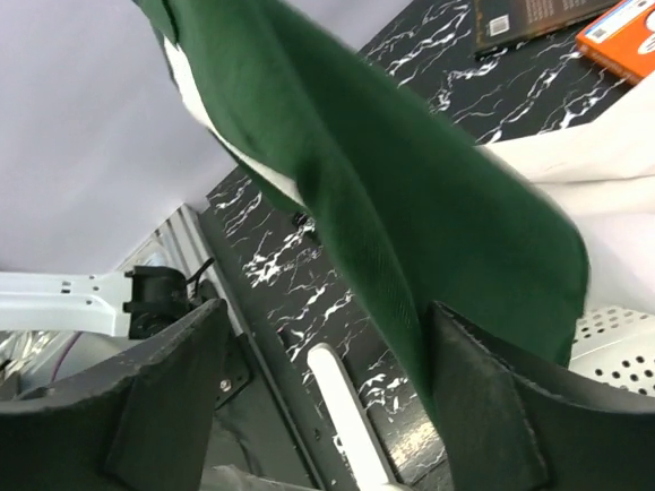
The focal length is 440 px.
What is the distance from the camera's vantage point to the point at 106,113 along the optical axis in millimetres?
674

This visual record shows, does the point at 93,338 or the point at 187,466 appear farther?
the point at 93,338

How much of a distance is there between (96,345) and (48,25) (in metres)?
0.479

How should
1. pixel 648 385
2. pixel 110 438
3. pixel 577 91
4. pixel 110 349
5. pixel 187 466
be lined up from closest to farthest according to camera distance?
1. pixel 110 438
2. pixel 187 466
3. pixel 648 385
4. pixel 577 91
5. pixel 110 349

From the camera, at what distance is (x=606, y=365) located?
36.3 cm

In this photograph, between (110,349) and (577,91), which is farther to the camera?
(110,349)

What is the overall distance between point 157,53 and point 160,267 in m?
0.340

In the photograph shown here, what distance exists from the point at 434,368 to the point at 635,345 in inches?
12.82

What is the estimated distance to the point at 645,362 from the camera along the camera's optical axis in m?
0.352

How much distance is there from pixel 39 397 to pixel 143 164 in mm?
741

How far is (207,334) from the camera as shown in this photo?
12.2 cm

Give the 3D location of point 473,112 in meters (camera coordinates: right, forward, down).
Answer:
(0.189, 0.575, -0.172)

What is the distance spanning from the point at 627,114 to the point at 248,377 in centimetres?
50.2

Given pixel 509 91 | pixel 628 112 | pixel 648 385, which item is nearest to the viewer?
pixel 648 385

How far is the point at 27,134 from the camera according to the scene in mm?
641

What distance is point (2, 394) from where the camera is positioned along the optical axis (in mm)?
785

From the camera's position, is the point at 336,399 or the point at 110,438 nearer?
the point at 110,438

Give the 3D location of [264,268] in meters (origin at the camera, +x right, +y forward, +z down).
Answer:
(-0.091, 0.637, 0.033)

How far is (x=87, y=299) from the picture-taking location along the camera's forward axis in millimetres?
477

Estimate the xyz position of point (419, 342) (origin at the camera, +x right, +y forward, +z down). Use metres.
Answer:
(0.028, 0.133, 0.029)

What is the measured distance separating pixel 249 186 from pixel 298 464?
44.8 cm

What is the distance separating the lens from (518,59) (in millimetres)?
579

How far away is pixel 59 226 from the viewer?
2.435 ft
